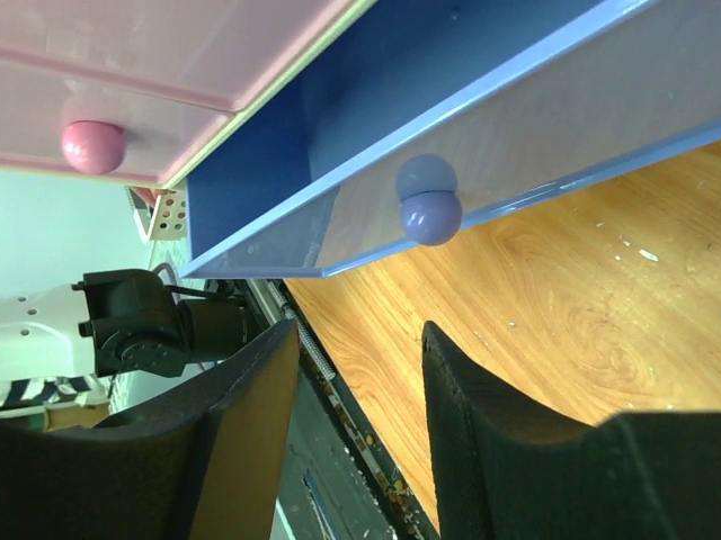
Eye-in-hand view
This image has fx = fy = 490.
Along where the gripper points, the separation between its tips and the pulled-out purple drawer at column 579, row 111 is 1.2cm.
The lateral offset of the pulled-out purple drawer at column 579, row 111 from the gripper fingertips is 5.0cm right.
